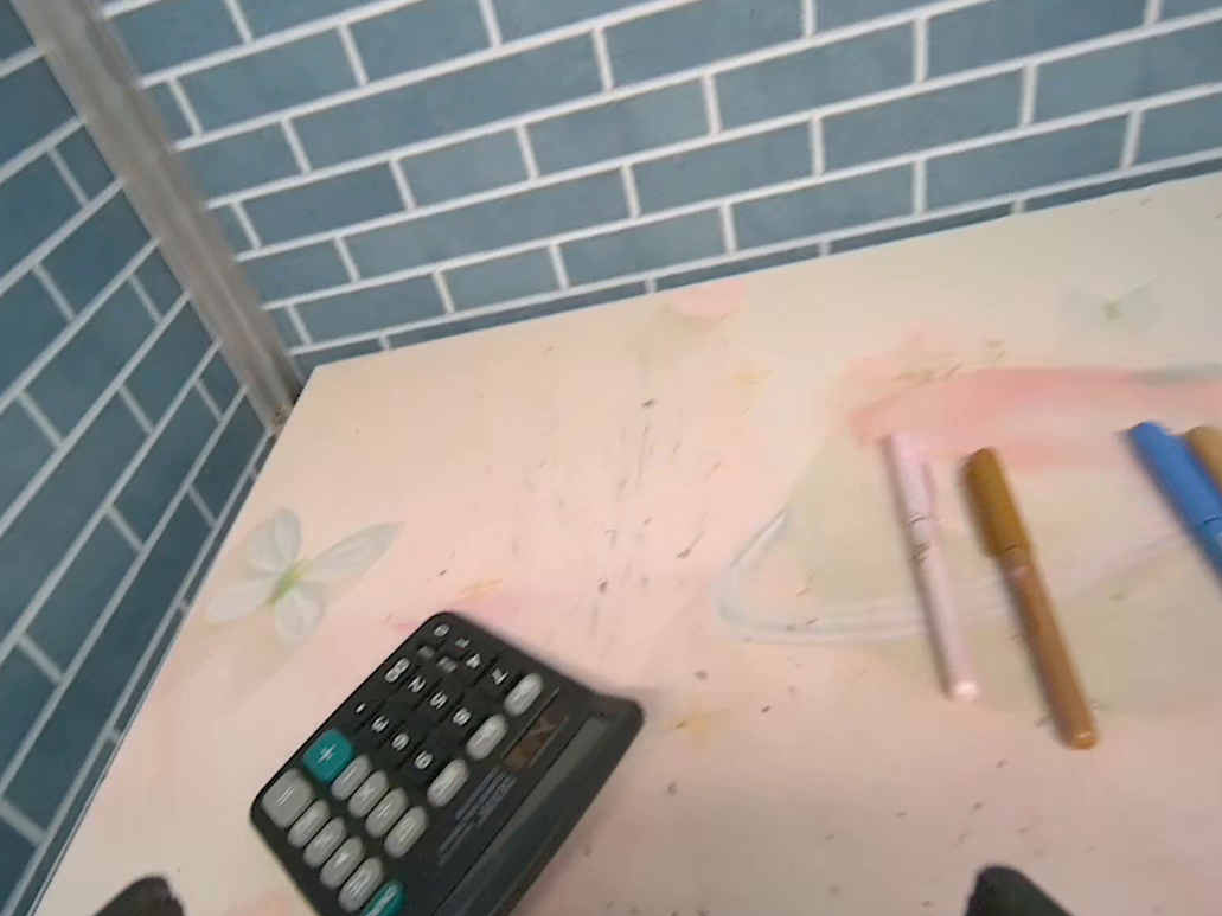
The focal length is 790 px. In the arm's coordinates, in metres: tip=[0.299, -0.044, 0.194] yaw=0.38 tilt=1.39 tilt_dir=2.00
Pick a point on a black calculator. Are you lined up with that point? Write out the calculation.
Black calculator: pixel (427, 801)
Where the gripper would land if it went straight down: below the picture
Error right in the picture ≈ -0.095 m
Error up in the picture ≈ 0.122 m
Picture right, in the arm's axes = (cos(yaw), sin(yaw)) = (cos(0.38), sin(0.38)) = (0.929, 0.371)
Picture up, in the arm's axes = (-sin(yaw), cos(yaw)) = (-0.371, 0.929)
Move = error right · picture right + error up · picture up = -0.095 · (0.929, 0.371) + 0.122 · (-0.371, 0.929) = (-0.134, 0.078) m
New position = tip + move = (0.299, -0.044) + (-0.134, 0.078) = (0.165, 0.034) m
Distance to move = √((-0.134)² + 0.078²) = 0.155 m
Lined up (within 0.02 m)? 0.155 ≥ 0.02, so no
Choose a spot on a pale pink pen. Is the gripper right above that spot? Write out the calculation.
Pale pink pen: pixel (909, 475)
Where the gripper would land if it went straight down: below the picture
Error right in the picture ≈ 0.125 m
Error up in the picture ≈ 0.241 m
Picture right, in the arm's axes = (cos(yaw), sin(yaw)) = (cos(0.38), sin(0.38)) = (0.929, 0.371)
Picture up, in the arm's axes = (-sin(yaw), cos(yaw)) = (-0.371, 0.929)
Move = error right · picture right + error up · picture up = 0.125 · (0.929, 0.371) + 0.241 · (-0.371, 0.929) = (0.027, 0.270) m
New position = tip + move = (0.299, -0.044) + (0.027, 0.270) = (0.326, 0.226) m
Distance to move = √(0.027² + 0.270²) = 0.271 m
Lined up (within 0.02 m)? 0.271 ≥ 0.02, so no
